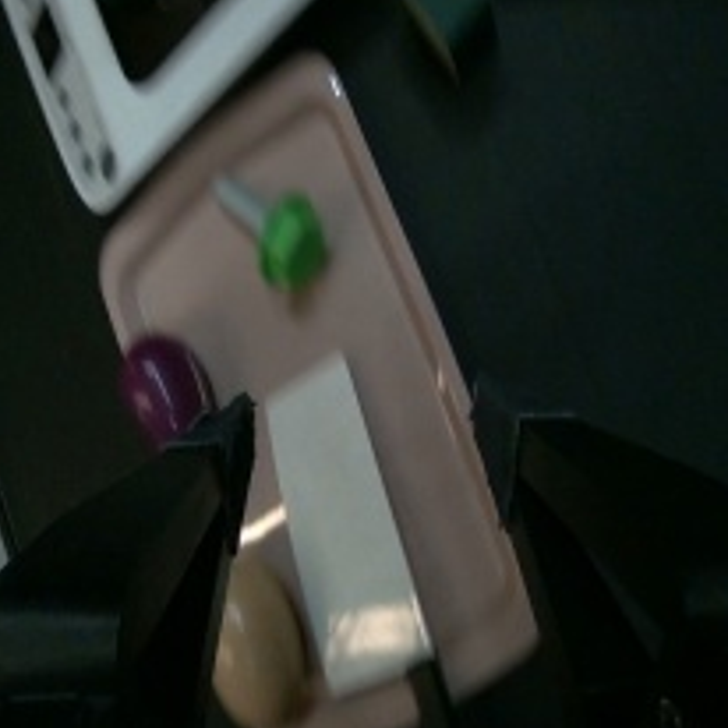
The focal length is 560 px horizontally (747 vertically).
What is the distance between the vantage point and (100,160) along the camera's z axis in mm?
259

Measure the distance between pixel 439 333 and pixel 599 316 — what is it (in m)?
0.062

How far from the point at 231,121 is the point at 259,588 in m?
0.160

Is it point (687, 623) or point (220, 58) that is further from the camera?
point (220, 58)

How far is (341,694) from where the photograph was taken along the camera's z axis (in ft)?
0.797

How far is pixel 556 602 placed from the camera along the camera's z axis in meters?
0.113

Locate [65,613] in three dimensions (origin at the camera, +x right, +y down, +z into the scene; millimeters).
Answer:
(-38, 24, 70)

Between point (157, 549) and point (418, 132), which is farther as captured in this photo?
point (418, 132)

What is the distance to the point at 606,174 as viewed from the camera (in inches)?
8.67

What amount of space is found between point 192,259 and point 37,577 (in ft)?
0.697

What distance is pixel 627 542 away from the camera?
0.083 m

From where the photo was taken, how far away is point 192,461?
106 mm

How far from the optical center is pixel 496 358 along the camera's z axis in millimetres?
233

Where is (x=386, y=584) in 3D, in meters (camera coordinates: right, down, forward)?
(0.009, 0.070, 0.236)

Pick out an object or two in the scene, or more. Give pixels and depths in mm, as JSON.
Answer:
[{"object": "purple ball", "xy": [160, 383], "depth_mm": 245}, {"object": "pink plastic tray", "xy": [418, 323], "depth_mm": 238}, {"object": "green-capped toy bolt", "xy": [295, 242], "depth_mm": 228}, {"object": "white slab", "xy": [344, 535], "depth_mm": 242}]

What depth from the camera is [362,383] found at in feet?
0.815

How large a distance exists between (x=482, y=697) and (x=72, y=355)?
9.53 inches
